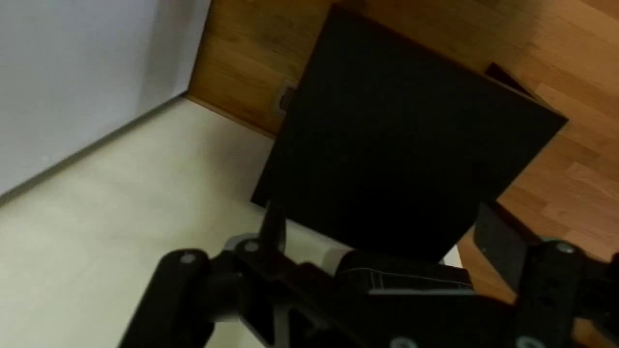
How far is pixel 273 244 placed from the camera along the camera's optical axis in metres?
0.122

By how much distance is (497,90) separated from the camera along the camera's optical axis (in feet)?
1.433

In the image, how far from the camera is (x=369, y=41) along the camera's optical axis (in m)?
0.433

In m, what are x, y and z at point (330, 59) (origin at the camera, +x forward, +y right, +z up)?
(0.452, 0.024, 0.148)

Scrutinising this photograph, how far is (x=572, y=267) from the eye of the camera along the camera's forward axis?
10.4 centimetres

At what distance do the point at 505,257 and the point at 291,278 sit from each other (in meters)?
0.091

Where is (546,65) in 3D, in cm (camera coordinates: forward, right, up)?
(70.7, 46.7, 21.8)

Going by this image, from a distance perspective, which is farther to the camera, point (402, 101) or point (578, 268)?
point (402, 101)

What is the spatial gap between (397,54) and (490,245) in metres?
0.340

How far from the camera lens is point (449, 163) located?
0.496 meters

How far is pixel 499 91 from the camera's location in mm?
438

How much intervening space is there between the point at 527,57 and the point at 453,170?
382 mm

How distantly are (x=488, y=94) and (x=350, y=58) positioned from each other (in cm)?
17.7

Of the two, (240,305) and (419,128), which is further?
(419,128)

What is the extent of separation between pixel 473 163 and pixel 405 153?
3.67 inches

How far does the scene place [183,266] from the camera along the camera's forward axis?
0.340ft

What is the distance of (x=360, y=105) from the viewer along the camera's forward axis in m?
0.477

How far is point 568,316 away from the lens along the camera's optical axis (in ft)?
0.262

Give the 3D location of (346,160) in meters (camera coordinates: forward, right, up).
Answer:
(0.524, 0.051, 0.023)

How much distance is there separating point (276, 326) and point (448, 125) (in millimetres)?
431

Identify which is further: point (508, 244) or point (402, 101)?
point (402, 101)

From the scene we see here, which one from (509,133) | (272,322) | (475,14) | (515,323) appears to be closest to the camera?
(515,323)

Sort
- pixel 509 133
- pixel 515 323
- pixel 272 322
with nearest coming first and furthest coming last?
1. pixel 515 323
2. pixel 272 322
3. pixel 509 133
